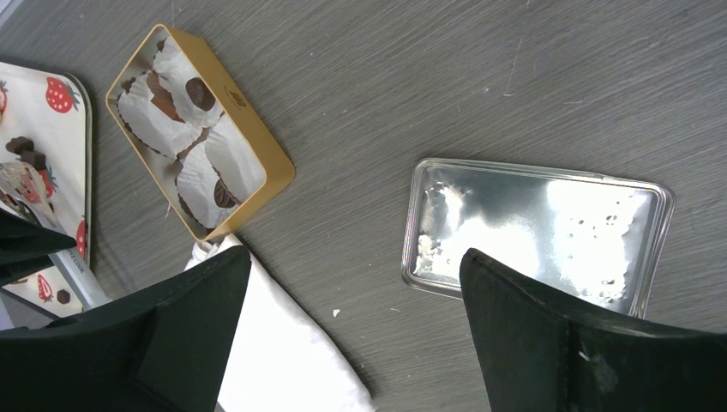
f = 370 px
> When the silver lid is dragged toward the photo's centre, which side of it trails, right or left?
right
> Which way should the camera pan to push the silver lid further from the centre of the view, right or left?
left
